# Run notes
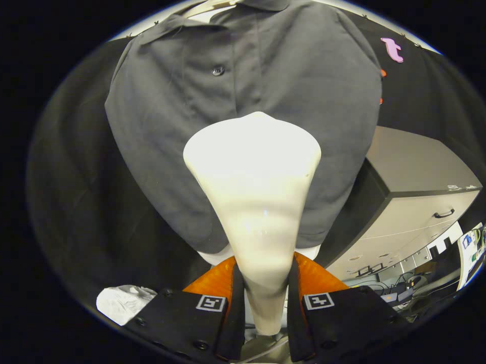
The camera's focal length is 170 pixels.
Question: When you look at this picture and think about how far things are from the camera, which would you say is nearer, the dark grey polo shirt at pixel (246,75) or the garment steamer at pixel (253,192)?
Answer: Should be the garment steamer.

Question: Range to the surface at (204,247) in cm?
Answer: 36.8 centimetres from the camera.

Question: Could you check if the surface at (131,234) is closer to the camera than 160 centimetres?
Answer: Yep

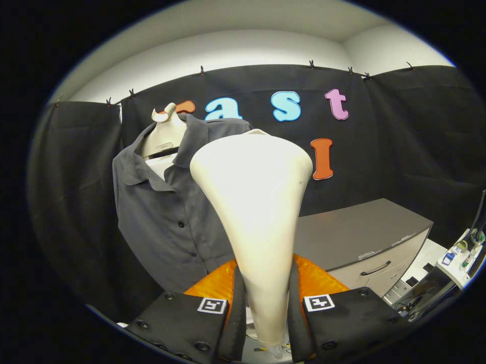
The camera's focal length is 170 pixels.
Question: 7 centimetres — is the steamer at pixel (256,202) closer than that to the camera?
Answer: Nope

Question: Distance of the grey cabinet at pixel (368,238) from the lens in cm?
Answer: 37.1 centimetres or so.

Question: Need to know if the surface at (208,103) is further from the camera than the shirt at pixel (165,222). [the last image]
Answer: Yep

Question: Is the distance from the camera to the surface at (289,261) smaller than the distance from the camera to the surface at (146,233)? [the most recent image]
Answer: Yep

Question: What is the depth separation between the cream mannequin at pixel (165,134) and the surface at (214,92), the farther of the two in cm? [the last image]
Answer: 53.1 centimetres behind.

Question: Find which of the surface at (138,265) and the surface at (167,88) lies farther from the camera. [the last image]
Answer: That would be the surface at (167,88).

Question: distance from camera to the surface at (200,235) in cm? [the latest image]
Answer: It's about 38.3 centimetres away.

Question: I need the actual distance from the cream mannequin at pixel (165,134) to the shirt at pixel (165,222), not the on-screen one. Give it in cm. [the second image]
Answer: Around 25.9 centimetres.

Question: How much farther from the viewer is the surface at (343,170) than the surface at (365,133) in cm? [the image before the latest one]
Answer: 4.3 centimetres, approximately.

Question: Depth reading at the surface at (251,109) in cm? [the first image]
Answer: I'd say 19.0 centimetres.

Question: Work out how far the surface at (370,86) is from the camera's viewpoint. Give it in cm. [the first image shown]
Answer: Roughly 14.5 centimetres.

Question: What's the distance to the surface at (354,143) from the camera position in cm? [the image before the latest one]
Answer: Estimated at 19.8 centimetres.

